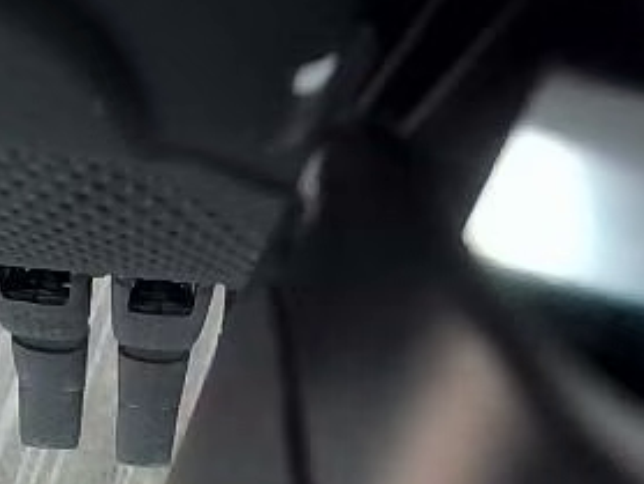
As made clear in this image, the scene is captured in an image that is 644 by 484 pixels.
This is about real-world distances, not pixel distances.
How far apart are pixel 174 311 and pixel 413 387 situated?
5.3 cm

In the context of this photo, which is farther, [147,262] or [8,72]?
[147,262]

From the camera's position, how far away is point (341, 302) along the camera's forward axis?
70mm

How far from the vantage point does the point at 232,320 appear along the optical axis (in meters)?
0.081

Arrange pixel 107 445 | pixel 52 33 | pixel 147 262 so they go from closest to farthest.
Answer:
pixel 52 33 → pixel 147 262 → pixel 107 445

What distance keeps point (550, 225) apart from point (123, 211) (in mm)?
41

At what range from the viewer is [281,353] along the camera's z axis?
73mm

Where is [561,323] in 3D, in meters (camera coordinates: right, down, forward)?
(0.021, 0.007, 0.067)

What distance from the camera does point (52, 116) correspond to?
0.195ft

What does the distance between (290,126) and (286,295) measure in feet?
0.061

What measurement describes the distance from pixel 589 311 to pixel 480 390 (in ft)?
0.039

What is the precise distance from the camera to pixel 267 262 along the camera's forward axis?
77 mm

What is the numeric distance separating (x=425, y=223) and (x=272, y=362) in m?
0.021

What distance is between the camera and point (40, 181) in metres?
0.068

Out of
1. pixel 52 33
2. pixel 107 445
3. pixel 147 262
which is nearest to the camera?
pixel 52 33

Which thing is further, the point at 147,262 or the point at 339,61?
the point at 147,262

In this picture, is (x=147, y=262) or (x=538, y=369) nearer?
(x=538, y=369)

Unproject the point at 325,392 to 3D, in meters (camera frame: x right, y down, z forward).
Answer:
(0.000, 0.015, 0.069)

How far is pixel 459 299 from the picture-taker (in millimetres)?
65

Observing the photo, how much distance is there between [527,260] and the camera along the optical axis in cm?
6.7

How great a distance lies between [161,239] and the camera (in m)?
0.078

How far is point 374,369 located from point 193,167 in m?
0.026

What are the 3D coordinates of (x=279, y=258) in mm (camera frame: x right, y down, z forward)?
(-5, 2, 76)
